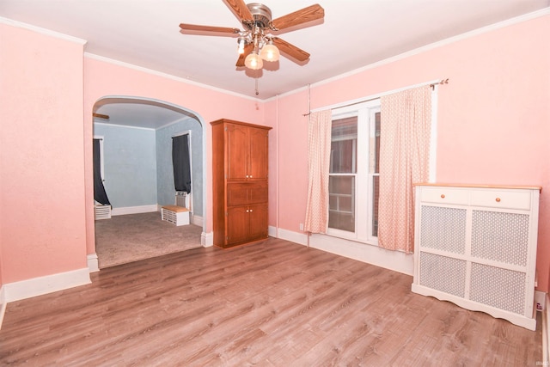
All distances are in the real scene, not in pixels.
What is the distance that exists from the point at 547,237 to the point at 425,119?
5.24 feet

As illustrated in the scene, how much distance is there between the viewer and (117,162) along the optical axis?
23.7ft

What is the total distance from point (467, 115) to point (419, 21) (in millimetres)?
1115

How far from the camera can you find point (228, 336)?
75.7 inches

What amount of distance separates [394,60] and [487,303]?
2903 millimetres

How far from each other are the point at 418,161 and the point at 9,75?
14.6 ft

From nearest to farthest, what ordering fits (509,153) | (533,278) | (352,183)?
(533,278) < (509,153) < (352,183)

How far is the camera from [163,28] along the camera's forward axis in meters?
2.56

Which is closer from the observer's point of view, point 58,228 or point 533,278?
point 533,278

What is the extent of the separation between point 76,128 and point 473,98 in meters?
4.40

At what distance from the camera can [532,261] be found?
199 cm

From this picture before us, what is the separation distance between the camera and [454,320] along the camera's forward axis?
2.13 m

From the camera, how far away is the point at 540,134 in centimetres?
224

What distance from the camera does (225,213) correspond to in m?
4.05

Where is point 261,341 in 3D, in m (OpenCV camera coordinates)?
(-0.10, 1.22, 1.87)

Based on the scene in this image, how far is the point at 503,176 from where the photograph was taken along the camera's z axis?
242 centimetres

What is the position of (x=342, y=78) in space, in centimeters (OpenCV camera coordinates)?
(104, -162, 373)

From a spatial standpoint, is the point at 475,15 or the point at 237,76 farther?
the point at 237,76

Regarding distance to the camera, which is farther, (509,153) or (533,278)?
(509,153)

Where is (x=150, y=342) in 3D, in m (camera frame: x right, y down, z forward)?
(-0.95, 1.22, 1.85)

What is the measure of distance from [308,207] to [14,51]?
13.1ft

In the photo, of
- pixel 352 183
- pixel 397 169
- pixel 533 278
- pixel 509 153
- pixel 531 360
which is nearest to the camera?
pixel 531 360

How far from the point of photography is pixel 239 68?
3471 millimetres
